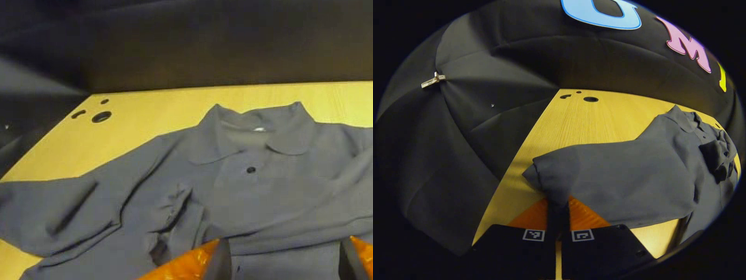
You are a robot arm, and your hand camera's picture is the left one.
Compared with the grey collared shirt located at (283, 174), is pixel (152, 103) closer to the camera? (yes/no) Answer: no
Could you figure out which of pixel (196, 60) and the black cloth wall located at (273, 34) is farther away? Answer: pixel (196, 60)
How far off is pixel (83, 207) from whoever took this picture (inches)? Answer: 17.6
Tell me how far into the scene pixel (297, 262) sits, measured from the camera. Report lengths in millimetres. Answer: 276
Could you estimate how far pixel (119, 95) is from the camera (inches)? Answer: 32.7
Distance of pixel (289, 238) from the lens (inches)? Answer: 11.4
